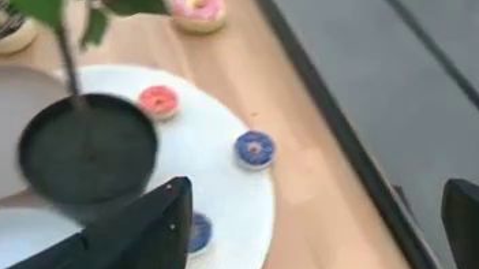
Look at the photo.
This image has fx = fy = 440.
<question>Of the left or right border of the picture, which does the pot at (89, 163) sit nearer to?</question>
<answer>left</answer>
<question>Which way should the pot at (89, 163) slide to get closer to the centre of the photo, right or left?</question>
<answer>right</answer>
